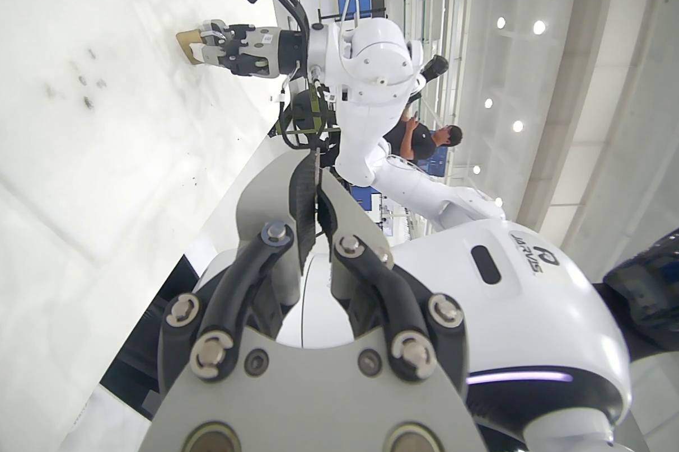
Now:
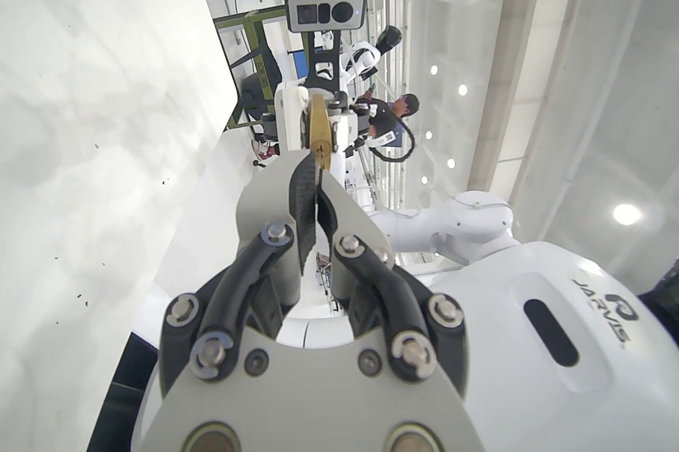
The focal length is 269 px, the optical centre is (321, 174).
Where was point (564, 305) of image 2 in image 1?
[505, 256]
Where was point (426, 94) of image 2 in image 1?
[478, 127]
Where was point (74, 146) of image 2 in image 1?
[200, 103]
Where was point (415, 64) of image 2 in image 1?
[468, 95]
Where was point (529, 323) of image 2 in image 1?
[476, 265]
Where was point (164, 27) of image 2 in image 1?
hidden
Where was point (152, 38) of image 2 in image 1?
hidden
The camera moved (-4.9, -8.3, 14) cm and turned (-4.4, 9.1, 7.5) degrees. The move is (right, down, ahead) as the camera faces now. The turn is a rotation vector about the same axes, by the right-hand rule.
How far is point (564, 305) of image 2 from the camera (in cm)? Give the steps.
Same point in image 1: (505, 256)
Lens distortion: too large to triangulate
Depth by eye ≈ 25.9 cm
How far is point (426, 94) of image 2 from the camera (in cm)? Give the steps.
Same point in image 1: (478, 127)
Lens distortion: small
Without the rotation = (478, 127) rotated by (4.4, -9.1, -7.5) degrees = (419, 93)
Disparity in x = 419 − 426 = -7 px, too small to triangulate
Depth by eye ≈ 558.7 cm
